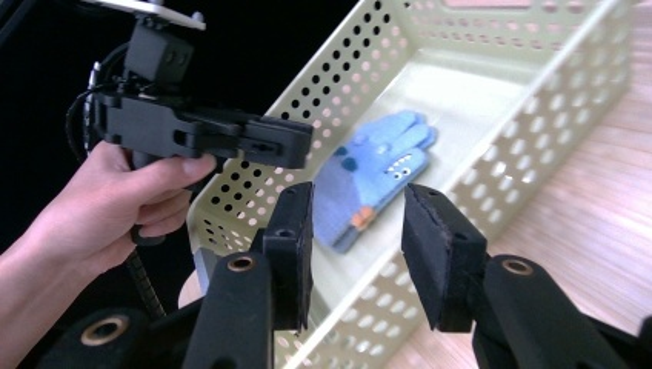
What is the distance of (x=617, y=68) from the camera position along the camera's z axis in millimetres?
182

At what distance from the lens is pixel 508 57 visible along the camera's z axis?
26.2 centimetres

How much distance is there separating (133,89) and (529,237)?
263 mm

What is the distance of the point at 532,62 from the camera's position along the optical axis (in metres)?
0.247

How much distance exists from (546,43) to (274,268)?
0.822ft

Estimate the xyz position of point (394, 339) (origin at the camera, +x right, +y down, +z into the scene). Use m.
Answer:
(0.042, 0.094, 0.202)

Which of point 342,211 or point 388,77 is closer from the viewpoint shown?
point 342,211

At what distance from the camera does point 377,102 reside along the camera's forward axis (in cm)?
35.3

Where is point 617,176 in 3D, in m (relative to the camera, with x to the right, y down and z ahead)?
(0.162, -0.005, 0.184)

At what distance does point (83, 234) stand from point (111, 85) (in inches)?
3.89

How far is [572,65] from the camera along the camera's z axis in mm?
160

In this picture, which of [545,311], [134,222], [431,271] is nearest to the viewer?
[545,311]

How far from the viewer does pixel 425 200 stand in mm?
89

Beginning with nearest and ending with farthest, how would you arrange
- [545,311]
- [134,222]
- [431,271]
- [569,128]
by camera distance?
[545,311], [431,271], [569,128], [134,222]

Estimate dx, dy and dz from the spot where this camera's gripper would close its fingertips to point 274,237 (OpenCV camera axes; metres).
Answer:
(-0.019, 0.004, -0.043)

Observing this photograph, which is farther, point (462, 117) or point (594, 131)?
point (462, 117)

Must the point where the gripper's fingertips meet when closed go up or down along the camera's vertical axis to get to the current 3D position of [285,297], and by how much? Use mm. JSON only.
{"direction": "down", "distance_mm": 18}

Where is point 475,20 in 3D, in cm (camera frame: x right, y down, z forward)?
(11.7, -12.7, 25.7)

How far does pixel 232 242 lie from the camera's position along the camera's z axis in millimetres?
313

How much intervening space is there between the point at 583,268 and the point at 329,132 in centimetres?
23.9

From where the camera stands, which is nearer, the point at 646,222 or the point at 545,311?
the point at 545,311

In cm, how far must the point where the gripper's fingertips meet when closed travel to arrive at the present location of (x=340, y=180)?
17.6

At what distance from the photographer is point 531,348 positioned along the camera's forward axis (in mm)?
47

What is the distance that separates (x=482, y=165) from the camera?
0.160m

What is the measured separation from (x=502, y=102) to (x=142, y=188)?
263 millimetres

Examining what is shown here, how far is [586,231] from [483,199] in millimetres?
61

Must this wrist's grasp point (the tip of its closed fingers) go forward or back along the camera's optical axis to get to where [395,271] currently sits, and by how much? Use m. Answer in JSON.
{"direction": "forward", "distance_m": 0.054}
